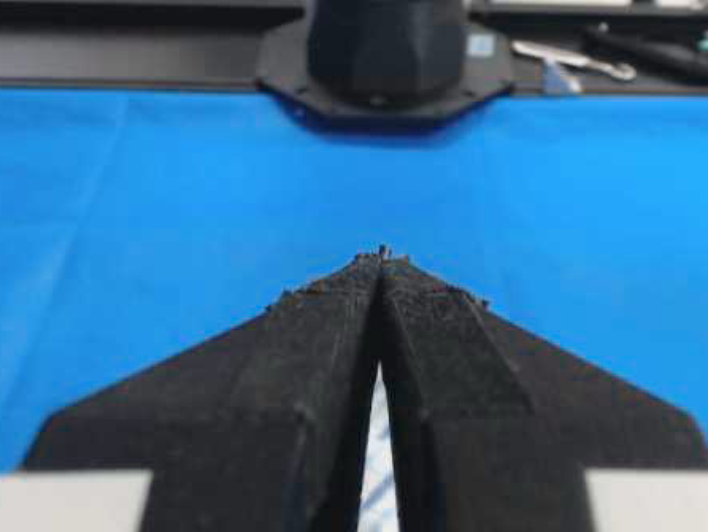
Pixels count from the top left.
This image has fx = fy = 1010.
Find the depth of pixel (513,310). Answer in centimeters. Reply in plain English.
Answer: Relative to the camera, pixel (513,310) sits at a depth of 59.0 cm.
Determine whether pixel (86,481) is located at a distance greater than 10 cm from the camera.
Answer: no
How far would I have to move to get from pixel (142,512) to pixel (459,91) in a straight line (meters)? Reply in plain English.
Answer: From pixel (142,512) to pixel (459,91) it is 0.722 m.
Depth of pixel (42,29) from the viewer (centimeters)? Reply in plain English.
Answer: The camera is separated from pixel (42,29) by 92.4 cm.
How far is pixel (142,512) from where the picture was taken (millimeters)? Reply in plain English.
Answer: Pixel (142,512) sits 83 mm from the camera.
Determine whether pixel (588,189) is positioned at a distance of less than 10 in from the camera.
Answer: no
